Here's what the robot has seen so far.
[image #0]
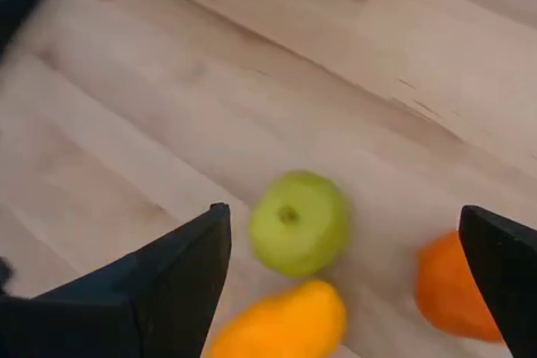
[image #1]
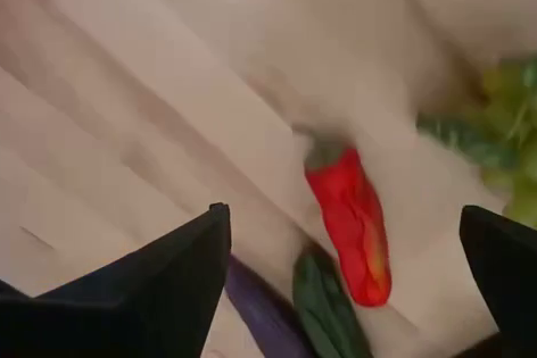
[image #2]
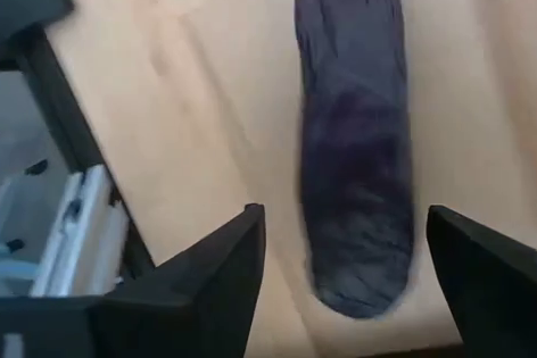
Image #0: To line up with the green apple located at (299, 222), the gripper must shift left.
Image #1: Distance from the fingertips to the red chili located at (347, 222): 10.1 centimetres.
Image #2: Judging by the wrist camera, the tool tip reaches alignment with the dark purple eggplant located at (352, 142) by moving up.
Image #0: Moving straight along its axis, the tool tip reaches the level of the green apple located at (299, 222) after 12.0 centimetres.
